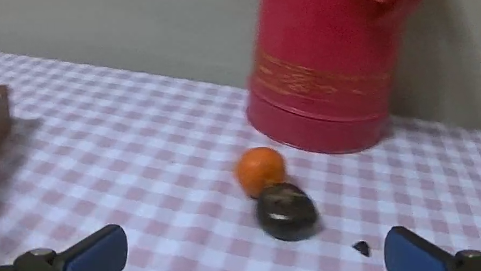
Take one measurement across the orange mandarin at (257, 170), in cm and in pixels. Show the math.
Real size: about 3.8 cm
Edges: (238, 182), (282, 156)
Size in pixels = sqrt((282 - 238)^2 + (182 - 156)^2) = 51 px
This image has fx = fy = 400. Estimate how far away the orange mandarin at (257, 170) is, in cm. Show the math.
Distance from the camera = focal length * real size / size in pixels = 400 * 3.8 / 51 = 29.8 cm
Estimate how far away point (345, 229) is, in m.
0.282
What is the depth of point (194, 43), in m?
0.520
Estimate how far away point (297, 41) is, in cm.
34.7
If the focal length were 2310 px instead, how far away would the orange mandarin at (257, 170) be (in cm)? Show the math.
Distance from the camera = focal length * real size / size in pixels = 2310 * 3.8 / 51 = 172.1 cm
